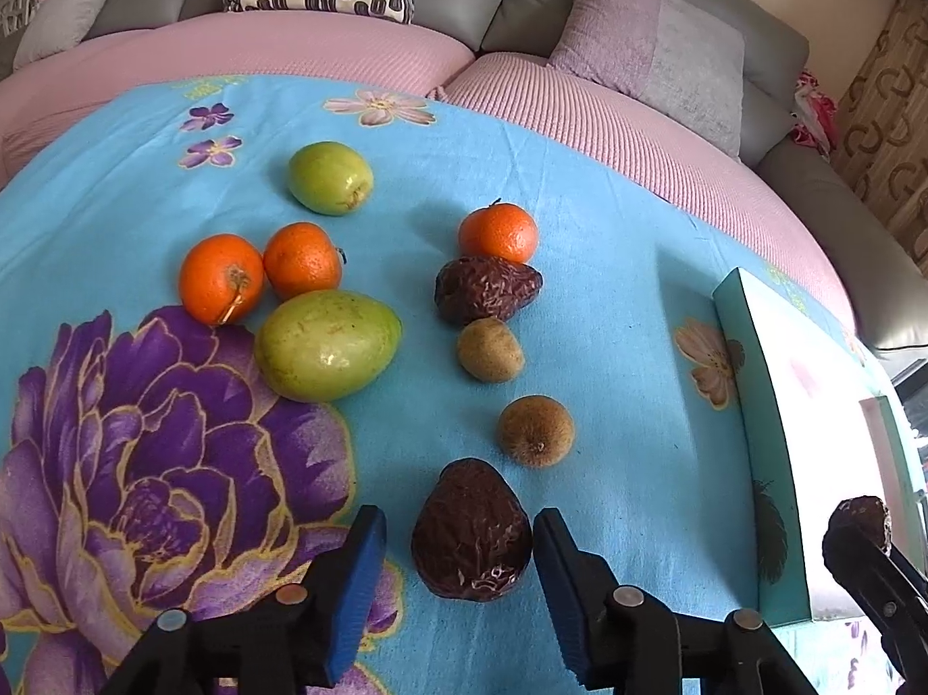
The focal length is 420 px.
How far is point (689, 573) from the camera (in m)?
0.14
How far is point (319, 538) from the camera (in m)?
0.12
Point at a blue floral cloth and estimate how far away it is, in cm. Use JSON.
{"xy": [618, 310], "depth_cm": 21.0}
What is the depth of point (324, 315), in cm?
12.1
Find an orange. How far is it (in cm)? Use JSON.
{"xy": [498, 233], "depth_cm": 17.8}
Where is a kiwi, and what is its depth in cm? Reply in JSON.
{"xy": [537, 430], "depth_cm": 13.6}
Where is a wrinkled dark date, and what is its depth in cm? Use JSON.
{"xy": [471, 531], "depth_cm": 10.5}
